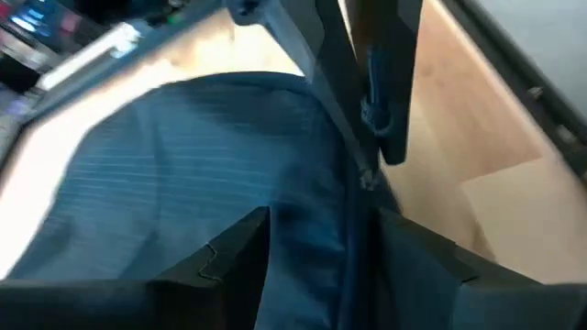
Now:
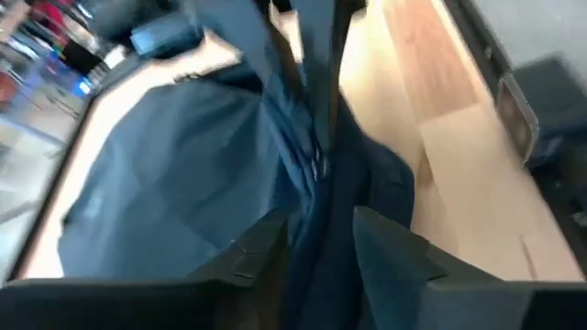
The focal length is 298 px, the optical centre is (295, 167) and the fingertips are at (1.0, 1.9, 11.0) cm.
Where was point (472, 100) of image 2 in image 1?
[530, 154]
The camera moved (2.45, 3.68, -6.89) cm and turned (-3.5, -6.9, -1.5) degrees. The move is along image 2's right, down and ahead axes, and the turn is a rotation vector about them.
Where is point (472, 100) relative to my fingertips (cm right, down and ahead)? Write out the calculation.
Match in image 1: (530, 154)
Lens distortion: small
Corrected for the turn = (530, 154) rotated by (3.5, 6.9, 1.5) degrees = (596, 141)
Disparity in x = 596 - 472 = 124 px
Pixels from centre = 596 - 295 = 301 px
Depth = (focal length * move right - pixels from centre * move ahead) / disparity = (298 * 2.45 - 301 * (-6.89)) / 124 = (730.1 - (-2073.89)) / 124 = 2803.99 / 124 = 22.6 cm
Right of the camera ~ 13.6 cm
Down from the camera ~ -5.2 cm
From the fingertips = (right, down, depth) - fingertips = (13.6, -5.2, 22.6) - (1.0, 1.9, 11.0) = (12.6, -7.1, 11.6) cm
Between the fingers? no
